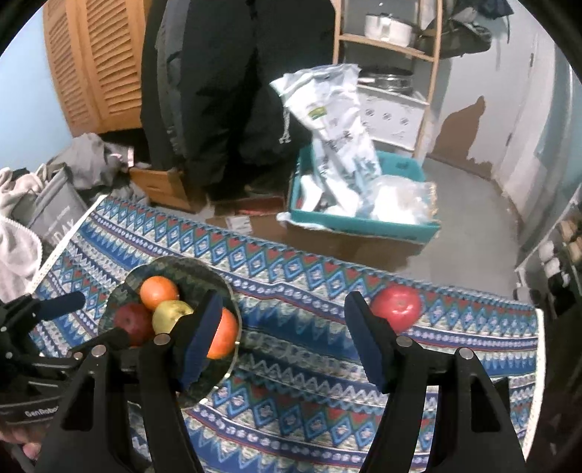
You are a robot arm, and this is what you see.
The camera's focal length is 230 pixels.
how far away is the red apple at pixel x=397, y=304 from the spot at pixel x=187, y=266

31.6 cm

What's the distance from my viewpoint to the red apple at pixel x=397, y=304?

26.9 cm

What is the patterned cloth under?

The fruit bowl and a red fruit

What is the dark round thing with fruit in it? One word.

Bowl

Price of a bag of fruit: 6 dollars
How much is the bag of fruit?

The bag of fruit costs 6 dollars.

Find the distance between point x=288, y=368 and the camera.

26.0 cm

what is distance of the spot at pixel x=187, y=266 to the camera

34.4 cm

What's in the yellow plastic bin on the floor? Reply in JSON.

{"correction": "the bin is teal, not yellow", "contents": "silvery and white plastic bags"}

